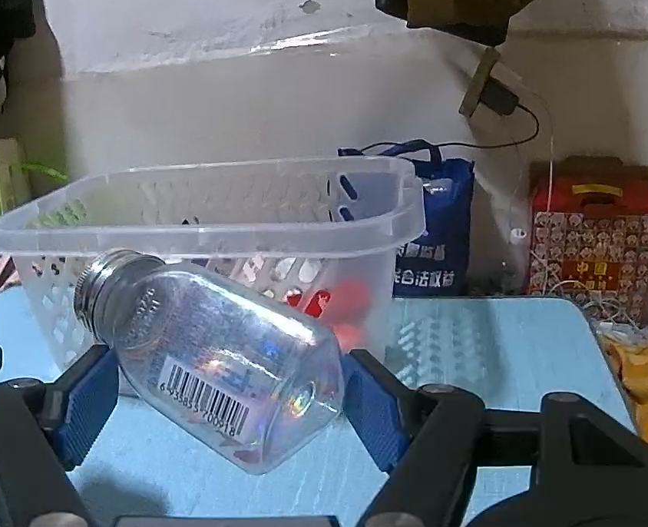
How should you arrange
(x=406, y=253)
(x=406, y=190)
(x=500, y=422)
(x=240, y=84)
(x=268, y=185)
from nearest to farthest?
1. (x=500, y=422)
2. (x=406, y=190)
3. (x=268, y=185)
4. (x=406, y=253)
5. (x=240, y=84)

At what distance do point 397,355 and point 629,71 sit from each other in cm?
84.7

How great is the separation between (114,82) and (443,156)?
28.77 inches

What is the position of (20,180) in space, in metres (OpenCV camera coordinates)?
(-0.721, -0.195, 1.221)

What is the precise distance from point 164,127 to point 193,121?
2.83 inches

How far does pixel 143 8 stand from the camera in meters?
1.100

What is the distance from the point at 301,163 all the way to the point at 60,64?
101.7 centimetres

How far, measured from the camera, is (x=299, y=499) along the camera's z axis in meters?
0.282

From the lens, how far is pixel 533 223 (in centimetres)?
102.7

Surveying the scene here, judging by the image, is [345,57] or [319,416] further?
[345,57]

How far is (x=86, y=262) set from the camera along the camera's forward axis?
1.048 ft

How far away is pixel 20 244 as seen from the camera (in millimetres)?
318

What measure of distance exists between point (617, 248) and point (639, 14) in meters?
0.440

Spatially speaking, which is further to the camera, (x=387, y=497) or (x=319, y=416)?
(x=319, y=416)

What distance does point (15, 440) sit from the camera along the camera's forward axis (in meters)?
0.072

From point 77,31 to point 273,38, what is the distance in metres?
0.479

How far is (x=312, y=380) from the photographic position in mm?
127

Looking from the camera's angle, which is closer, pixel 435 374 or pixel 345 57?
pixel 435 374

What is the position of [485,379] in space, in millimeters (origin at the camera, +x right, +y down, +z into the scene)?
(111, 79, 374)

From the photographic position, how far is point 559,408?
9.0 cm

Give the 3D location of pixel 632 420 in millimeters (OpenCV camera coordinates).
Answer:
(191, 96, 305)

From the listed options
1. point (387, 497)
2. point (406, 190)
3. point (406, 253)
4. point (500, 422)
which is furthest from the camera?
point (406, 253)

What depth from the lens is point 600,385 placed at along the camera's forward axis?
1.150ft
